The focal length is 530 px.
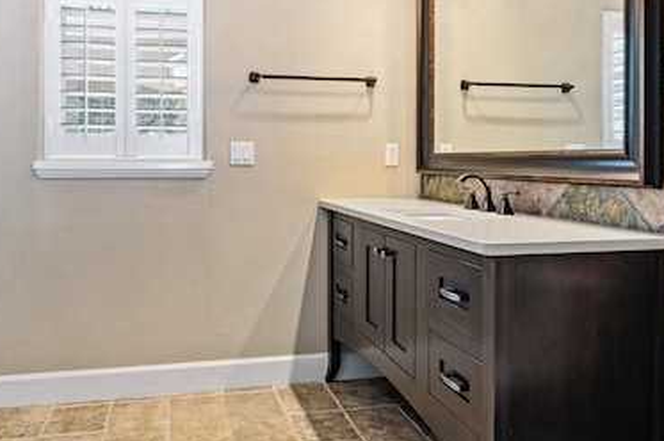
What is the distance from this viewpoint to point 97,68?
7.21 feet

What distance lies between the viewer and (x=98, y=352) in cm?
237

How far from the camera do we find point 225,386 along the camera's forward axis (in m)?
2.55

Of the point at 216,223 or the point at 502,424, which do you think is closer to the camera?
the point at 502,424

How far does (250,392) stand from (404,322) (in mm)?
1007

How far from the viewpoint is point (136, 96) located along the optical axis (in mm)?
2270

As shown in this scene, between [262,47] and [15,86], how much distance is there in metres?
1.14

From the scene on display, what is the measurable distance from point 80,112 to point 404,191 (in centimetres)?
164

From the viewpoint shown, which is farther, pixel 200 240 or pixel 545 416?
pixel 200 240

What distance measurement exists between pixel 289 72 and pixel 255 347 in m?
1.36

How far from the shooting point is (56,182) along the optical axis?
2.22m

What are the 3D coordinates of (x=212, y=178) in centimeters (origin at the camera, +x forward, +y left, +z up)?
(245, 57, 20)

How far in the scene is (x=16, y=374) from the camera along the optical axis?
225 centimetres

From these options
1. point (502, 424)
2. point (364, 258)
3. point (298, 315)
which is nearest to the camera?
point (502, 424)

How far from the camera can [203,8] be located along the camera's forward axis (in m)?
2.35

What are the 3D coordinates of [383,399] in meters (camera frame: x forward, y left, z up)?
(2.57, -0.22, -0.81)

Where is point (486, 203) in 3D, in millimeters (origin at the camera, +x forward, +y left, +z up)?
(2295, -623, 79)

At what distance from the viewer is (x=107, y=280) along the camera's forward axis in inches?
92.4

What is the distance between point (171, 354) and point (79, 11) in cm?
164

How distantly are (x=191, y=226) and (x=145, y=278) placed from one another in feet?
1.05

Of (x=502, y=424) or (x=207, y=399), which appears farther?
(x=207, y=399)

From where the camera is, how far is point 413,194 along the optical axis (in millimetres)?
2824

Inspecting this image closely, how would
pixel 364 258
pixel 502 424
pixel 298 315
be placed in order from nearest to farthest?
pixel 502 424 → pixel 364 258 → pixel 298 315
